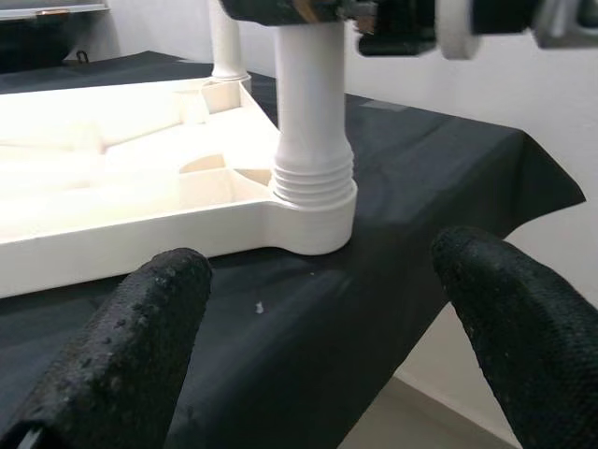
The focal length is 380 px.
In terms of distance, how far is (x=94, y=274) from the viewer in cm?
22.8

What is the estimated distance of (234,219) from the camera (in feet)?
0.82

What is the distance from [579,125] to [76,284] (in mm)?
529

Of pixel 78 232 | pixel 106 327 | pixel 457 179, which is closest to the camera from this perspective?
pixel 106 327

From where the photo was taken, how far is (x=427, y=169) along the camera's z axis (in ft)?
1.18

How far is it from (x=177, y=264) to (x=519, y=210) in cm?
45.4

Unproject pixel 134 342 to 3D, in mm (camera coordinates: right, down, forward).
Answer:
(-27, 19, 62)

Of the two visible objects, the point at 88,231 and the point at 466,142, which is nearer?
the point at 88,231

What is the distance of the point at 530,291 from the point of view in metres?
0.07

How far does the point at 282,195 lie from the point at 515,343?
193 mm

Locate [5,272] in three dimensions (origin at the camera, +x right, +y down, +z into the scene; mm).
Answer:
(-165, 27, 210)

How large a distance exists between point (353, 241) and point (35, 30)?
0.96 meters

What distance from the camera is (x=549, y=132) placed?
18.19 inches

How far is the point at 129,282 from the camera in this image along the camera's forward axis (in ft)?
0.23

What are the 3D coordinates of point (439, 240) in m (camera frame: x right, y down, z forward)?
(0.034, 0.004, 0.094)

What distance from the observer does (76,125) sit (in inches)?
15.71

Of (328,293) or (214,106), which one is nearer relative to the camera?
(328,293)

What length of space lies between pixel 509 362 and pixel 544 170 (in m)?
0.43

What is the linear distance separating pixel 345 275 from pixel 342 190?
0.180 ft

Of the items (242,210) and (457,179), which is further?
(457,179)

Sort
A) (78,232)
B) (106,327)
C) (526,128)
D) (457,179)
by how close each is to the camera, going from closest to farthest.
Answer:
(106,327)
(78,232)
(457,179)
(526,128)

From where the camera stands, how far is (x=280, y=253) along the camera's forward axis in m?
0.26

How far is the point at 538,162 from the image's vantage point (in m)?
0.42
